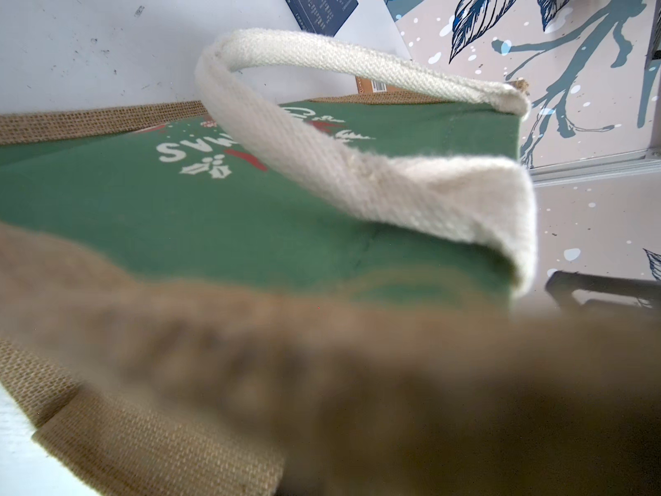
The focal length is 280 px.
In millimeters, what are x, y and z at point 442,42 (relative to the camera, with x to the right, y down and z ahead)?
(232, -401, 580)

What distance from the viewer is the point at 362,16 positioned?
1.441 ft

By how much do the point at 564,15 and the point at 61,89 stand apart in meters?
0.738

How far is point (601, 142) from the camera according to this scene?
2.318 ft

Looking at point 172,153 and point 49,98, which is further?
point 49,98

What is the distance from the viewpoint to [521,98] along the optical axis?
164mm

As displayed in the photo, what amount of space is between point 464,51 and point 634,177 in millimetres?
533

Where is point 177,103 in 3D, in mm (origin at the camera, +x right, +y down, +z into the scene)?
(-129, -113, 227)

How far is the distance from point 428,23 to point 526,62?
8.80 inches

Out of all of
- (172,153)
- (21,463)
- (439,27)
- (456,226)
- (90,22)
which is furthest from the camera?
(439,27)

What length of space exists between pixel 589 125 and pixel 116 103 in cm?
92.2

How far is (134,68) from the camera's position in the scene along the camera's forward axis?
0.205 meters

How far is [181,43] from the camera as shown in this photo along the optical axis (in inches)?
9.10

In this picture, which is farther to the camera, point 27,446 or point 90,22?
point 90,22

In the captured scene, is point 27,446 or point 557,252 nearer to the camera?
point 27,446

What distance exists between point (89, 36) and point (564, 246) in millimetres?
965

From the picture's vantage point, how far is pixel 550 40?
21.20 inches

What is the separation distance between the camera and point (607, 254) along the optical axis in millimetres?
684

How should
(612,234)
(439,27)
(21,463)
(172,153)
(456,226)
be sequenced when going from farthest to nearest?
(612,234)
(439,27)
(21,463)
(172,153)
(456,226)

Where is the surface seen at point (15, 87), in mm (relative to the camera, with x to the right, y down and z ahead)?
(-191, -91, 159)

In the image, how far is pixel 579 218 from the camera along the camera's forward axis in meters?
0.745

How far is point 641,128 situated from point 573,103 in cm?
16.6

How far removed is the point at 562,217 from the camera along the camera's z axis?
771 mm
